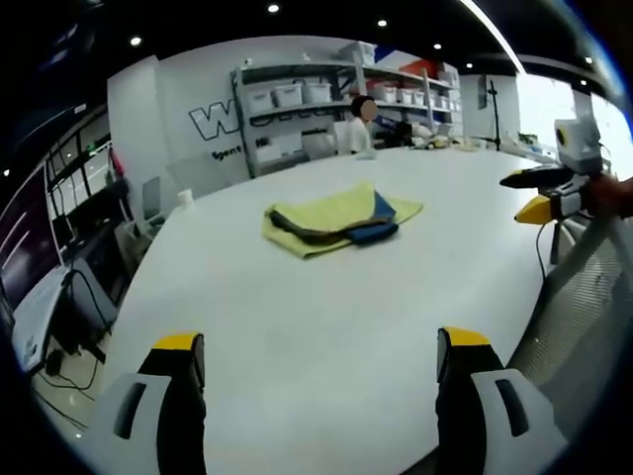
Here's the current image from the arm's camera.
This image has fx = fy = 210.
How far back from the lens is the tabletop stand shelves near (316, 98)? Roughly 1997 mm from the viewpoint.
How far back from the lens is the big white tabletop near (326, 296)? Roughly 262 mm from the viewpoint.
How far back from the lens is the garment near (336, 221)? Roughly 443 mm from the viewpoint.
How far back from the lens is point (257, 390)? Roughly 157 mm from the viewpoint.
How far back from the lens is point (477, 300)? Roughly 198 mm from the viewpoint.
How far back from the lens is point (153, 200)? Roughly 1561 mm from the viewpoint.
